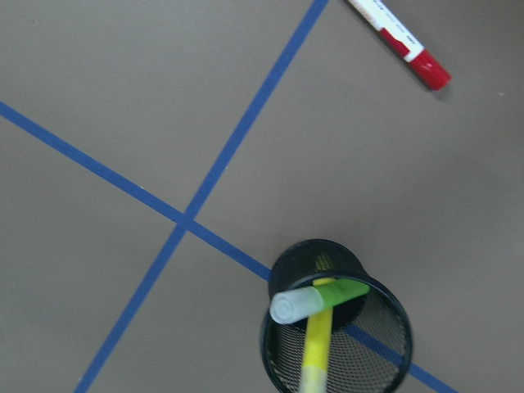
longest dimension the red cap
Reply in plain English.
That's around 3.0 centimetres.
